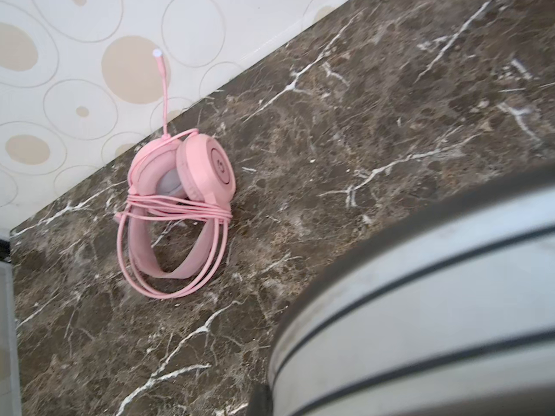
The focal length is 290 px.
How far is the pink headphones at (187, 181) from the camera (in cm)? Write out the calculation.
Real size ≈ 15.1 cm
Edge pixels: (130, 168), (234, 192)
Apparent size = √((234 - 130)² + (192 - 168)²) = 107 px
Distance = focal length · real size / apparent size = 290 · 15.1 / 107 = 40.9 cm
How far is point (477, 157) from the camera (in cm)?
38.2
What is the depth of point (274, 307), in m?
0.390
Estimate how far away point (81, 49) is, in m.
0.420
